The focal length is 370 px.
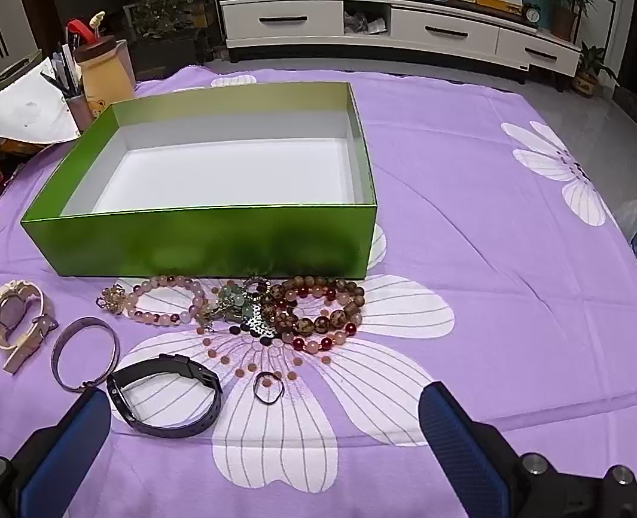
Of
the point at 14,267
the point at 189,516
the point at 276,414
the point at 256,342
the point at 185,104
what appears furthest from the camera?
the point at 185,104

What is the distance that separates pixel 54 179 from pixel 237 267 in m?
0.19

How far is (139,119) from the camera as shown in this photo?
0.37 meters

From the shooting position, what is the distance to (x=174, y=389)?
22.0cm

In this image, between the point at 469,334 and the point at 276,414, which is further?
the point at 469,334

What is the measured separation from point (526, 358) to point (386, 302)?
118 millimetres

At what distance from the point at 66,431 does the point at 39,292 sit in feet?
0.79

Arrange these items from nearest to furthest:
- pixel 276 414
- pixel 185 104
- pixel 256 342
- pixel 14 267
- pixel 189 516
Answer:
pixel 189 516 → pixel 276 414 → pixel 256 342 → pixel 14 267 → pixel 185 104

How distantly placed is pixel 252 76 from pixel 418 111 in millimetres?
274

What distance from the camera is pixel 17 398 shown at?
0.654 feet

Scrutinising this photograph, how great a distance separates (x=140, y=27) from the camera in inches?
61.87

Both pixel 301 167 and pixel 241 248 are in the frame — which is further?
pixel 301 167

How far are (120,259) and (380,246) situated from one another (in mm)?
212

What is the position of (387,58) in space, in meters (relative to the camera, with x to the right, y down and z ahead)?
(0.396, -1.067, 1.740)

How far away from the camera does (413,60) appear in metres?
1.74

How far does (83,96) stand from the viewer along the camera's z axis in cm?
41.5

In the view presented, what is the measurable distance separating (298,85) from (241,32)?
1618 mm

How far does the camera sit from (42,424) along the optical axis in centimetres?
19.0

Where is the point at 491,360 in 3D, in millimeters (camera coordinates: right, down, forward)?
(127, 70, 238)

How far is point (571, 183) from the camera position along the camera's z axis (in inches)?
15.13

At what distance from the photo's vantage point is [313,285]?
0.896 feet

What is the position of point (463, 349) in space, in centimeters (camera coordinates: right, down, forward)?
(10.6, 6.2, 24.4)
